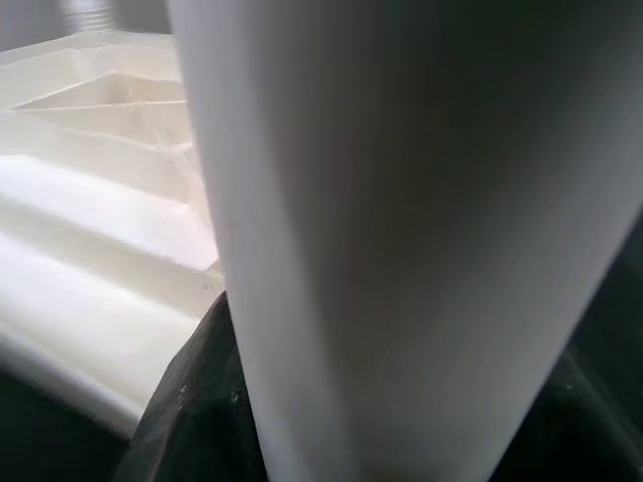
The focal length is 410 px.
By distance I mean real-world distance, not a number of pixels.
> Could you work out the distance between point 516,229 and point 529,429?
3.1 centimeters
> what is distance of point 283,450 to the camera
6.1 centimeters
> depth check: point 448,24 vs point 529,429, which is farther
Point 529,429
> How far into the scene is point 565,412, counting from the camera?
5.8 centimeters
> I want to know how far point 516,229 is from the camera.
5.1 centimeters
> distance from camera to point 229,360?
6.1 centimeters
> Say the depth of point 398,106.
4.4 centimeters
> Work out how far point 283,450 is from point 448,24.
6.0 centimeters
